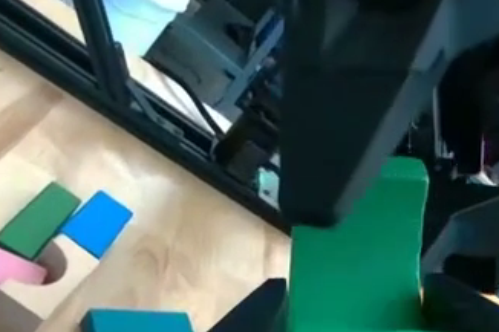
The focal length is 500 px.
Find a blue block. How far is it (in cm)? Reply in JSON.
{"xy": [95, 224], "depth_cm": 32.7}
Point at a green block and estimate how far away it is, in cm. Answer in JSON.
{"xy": [34, 224], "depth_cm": 30.9}
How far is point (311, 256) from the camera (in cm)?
10.5
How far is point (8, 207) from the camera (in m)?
0.326
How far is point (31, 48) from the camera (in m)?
0.446
